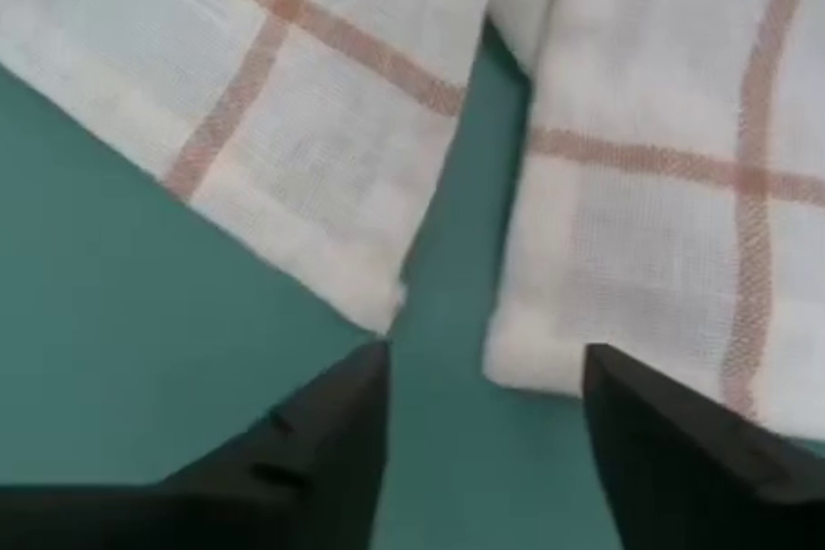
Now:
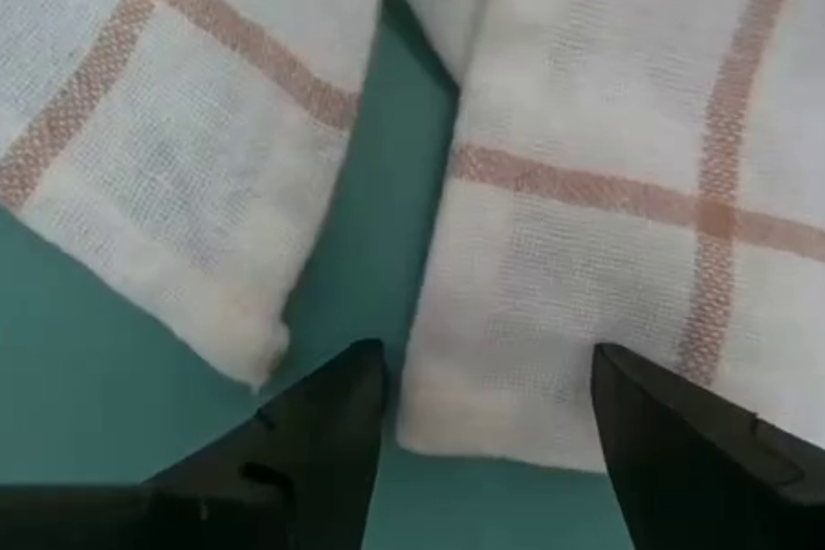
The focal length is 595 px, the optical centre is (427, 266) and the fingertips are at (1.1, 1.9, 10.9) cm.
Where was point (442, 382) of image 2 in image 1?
[524, 325]
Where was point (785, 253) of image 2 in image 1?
[813, 207]
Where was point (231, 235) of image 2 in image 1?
[358, 211]
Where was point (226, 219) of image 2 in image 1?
[353, 198]
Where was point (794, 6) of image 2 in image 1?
[810, 0]
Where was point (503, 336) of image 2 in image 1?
[577, 284]
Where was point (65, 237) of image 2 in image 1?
[225, 217]
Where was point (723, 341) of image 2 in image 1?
[764, 281]
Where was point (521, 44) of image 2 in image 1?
[582, 43]
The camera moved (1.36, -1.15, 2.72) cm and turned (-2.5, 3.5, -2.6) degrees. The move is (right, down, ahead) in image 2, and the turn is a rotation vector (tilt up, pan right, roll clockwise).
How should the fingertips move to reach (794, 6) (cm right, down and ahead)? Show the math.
In image 1: (810, 0)
Lens distortion: small, but the point shifts too little to triangulate reliably
Depth by eye ~ 11.8 cm
Right of the camera = (x - centre x) * depth / focal length = (794 - 427) * 11.8 / 595 = 7.3 cm
Down from the camera = (y - centre y) * depth / focal length = (6 - 266) * 11.8 / 595 = -5.2 cm
From the fingertips = (right, down, depth) - fingertips = (7.3, -5.2, 11.8) - (1.1, 1.9, 10.9) = (6.2, -7.1, 0.9) cm
Between the fingers? no
